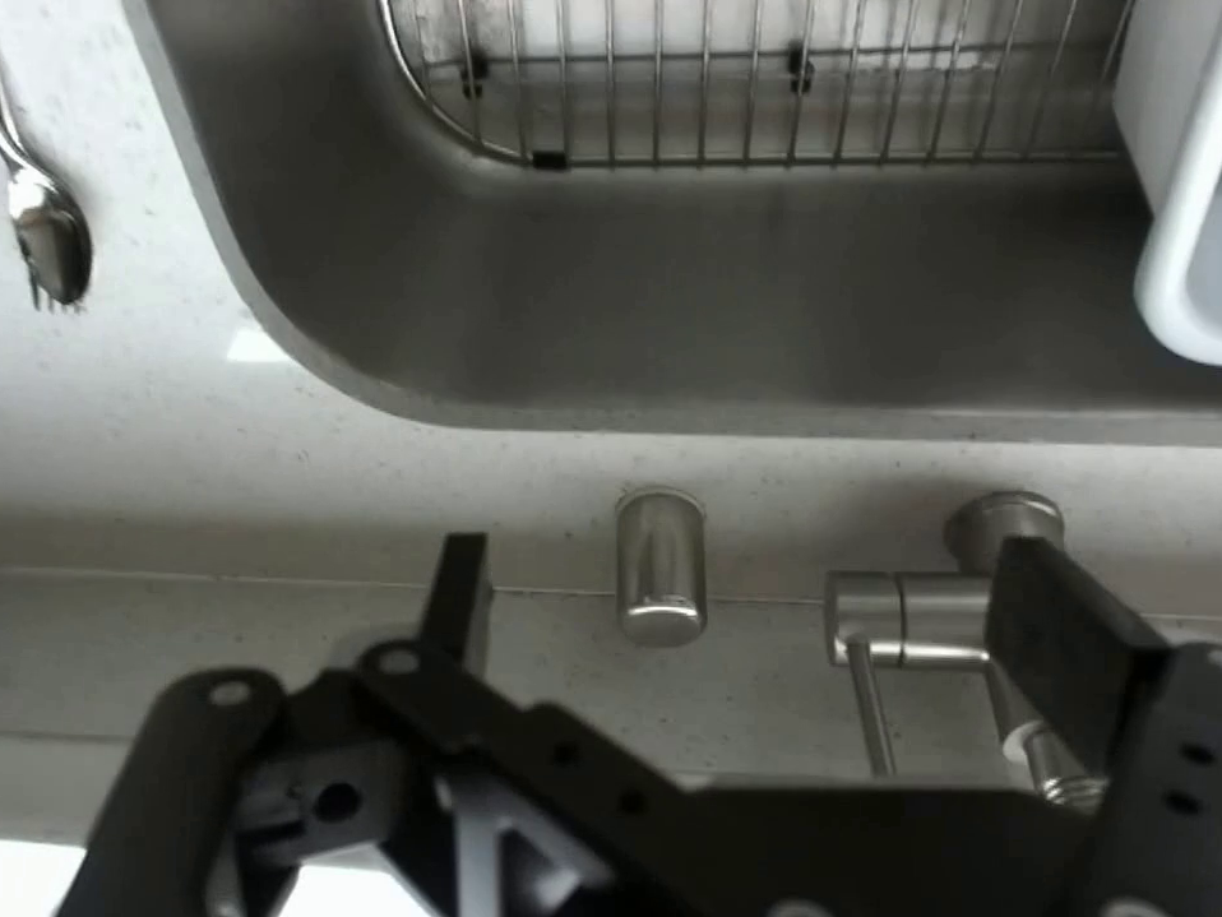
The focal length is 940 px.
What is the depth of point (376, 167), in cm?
53.3
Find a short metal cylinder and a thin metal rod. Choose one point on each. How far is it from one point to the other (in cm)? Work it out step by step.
Short metal cylinder: at (658, 514), depth ≈ 45.7 cm
Thin metal rod: at (862, 674), depth ≈ 39.7 cm
Difference in the image plane ≈ 10.3 cm
Depth difference = 45.7 - 39.7 = 6.0 cm
Total distance = √(difference in the image plane² + depth difference²) = √(10.3² + 6.0²) = 11.9 cm
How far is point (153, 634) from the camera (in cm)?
52.9
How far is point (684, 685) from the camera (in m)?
0.487
